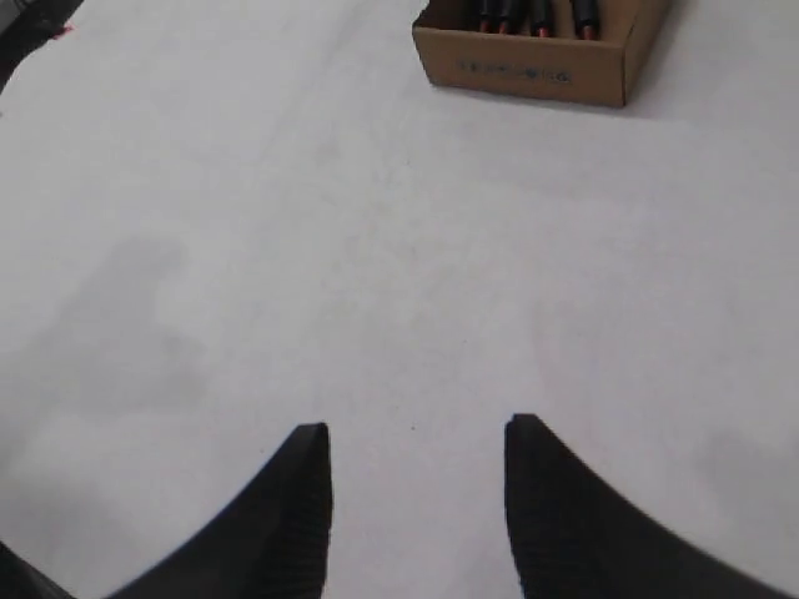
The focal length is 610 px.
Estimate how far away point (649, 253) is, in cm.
33.7
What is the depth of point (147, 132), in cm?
53.5
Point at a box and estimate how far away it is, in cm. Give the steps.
Position in the image: (538, 68)
Edge pixels: (418, 53), (648, 53)
Apparent size = 648 - 418 = 230 px
Real size ≈ 14.9 cm
Distance = focal length * real size / apparent size = 610 * 14.9 / 230 = 39.5 cm
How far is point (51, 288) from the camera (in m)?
0.479
